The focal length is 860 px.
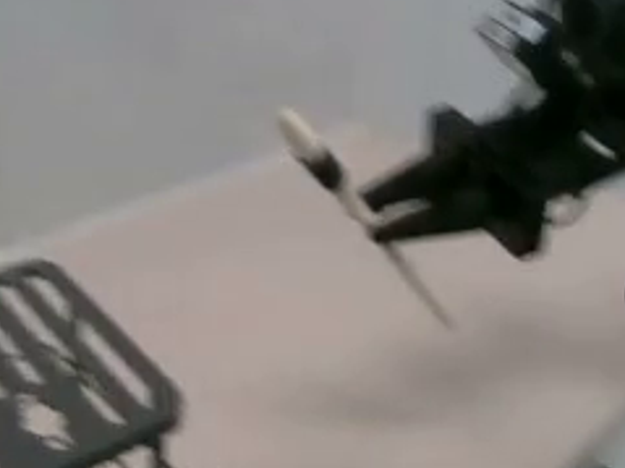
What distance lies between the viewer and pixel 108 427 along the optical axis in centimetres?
33.0

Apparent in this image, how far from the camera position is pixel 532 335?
0.810 m

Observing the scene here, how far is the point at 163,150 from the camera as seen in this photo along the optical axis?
1.058m

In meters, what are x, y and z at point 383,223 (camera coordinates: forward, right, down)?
(0.549, 0.044, -0.006)

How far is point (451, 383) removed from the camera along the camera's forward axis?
0.721 metres

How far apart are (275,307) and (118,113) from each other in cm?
32.6

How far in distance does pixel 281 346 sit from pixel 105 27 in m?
0.415

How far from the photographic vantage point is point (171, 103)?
41.01 inches

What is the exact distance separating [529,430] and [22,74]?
0.594m

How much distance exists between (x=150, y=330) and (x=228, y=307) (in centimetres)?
8.2

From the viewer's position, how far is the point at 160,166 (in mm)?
1061

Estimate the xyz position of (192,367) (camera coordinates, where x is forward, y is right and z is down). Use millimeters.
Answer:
(710, -102, 112)

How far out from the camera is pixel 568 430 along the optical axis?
2.242 feet

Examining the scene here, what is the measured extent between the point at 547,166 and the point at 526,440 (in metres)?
0.248

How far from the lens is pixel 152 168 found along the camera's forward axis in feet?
3.447

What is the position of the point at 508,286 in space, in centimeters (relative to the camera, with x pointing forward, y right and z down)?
(89.7, 20.0, 5.5)

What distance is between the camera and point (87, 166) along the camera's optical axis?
3.182ft
